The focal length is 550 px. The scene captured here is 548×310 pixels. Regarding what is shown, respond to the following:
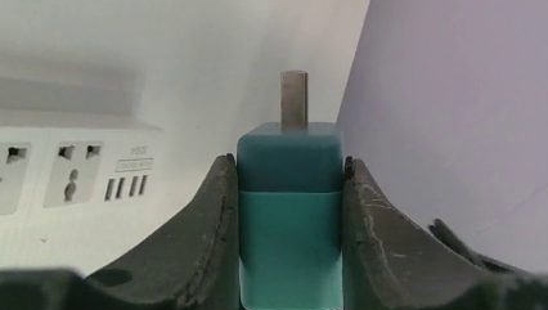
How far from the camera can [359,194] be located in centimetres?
11.2

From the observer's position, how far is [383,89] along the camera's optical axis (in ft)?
2.68

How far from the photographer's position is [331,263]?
137mm

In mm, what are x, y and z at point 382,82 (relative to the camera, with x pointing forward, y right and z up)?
(815, 164, 108)

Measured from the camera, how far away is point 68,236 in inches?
13.78

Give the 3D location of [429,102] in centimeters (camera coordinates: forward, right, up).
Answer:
(79.2, 22.7, 7.7)

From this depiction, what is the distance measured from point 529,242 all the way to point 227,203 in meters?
0.74

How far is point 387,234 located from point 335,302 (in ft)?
0.18

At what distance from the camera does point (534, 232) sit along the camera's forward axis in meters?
0.75

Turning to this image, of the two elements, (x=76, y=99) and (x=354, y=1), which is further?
(x=354, y=1)

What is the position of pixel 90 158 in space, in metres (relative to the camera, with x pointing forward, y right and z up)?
(0.296, -0.096, -0.001)

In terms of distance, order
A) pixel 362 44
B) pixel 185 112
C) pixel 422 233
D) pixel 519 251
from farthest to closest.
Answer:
pixel 362 44 > pixel 519 251 > pixel 185 112 > pixel 422 233

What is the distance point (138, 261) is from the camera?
3.23 inches

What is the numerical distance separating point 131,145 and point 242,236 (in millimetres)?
211

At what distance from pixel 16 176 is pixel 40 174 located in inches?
0.57

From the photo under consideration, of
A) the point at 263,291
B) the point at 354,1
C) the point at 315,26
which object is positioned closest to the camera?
the point at 263,291

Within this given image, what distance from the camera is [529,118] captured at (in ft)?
2.43

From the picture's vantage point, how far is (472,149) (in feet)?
2.54

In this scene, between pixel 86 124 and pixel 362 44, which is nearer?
pixel 86 124

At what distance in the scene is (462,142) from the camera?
0.78 m

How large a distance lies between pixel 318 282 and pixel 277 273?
0.034 feet

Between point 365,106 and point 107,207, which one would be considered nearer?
point 107,207

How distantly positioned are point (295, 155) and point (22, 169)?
170mm
